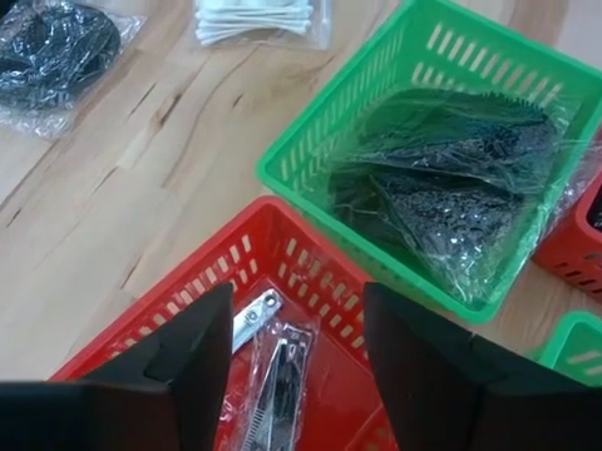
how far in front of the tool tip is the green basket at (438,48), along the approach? 16.2 cm in the pointing direction.
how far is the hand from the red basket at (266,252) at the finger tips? About 8.6 cm.
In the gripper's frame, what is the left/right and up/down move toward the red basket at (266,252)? It's 1.1 cm left and 2.1 cm down.
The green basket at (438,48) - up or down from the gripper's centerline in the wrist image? Shift up.
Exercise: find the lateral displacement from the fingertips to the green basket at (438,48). Just about 8.9 cm right.
